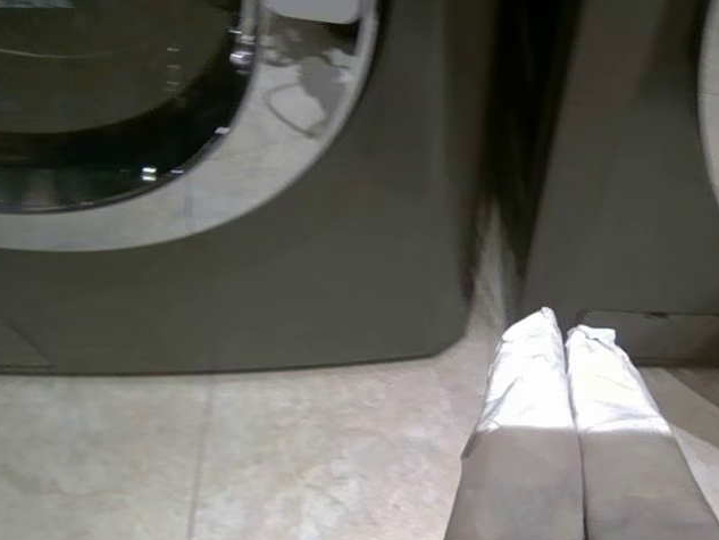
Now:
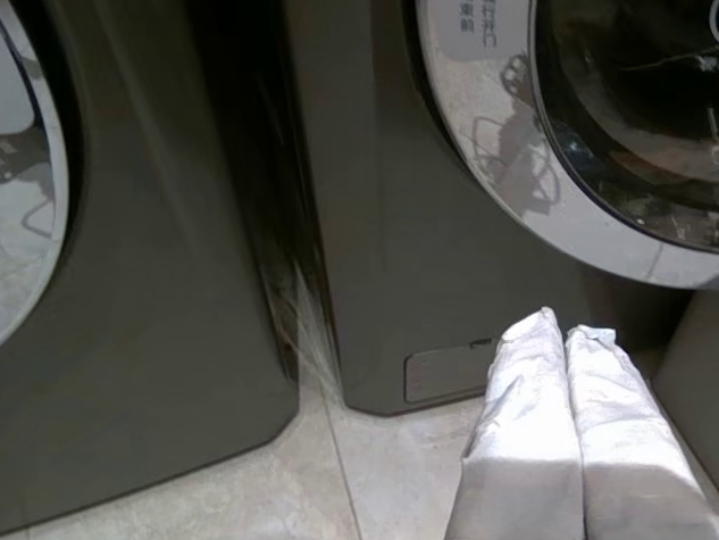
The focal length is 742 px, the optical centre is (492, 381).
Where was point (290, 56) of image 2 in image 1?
[579, 1]
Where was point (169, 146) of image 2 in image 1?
[448, 63]
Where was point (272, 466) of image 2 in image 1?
[429, 379]
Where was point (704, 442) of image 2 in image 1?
out of view
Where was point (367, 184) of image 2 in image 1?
[607, 138]
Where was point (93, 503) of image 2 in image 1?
[272, 368]
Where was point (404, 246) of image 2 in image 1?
[620, 204]
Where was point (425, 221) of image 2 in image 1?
[648, 185]
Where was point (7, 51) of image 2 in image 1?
out of view
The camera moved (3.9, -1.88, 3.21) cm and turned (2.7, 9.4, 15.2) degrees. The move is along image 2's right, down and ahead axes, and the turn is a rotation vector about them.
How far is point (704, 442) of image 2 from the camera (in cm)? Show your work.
In image 1: out of view, so can't triangulate
Depth by eye ≈ 86.1 cm
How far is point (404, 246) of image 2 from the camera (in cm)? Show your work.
In image 1: (620, 204)
Lens distortion: small
Without the rotation = (620, 204) rotated by (-2.7, -9.4, -15.2) degrees = (453, 231)
Shift in x = 453 - 404 = 49 px
Pixels from centre = 453 - 492 = -39 px
Depth = (focal length · move right - pixels from centre · move ahead) / shift = (742 · 3.9 - (-39) · 3.21) / 49 = (2893.8 - (-125.19)) / 49 = 3018.99 / 49 = 61.6 cm
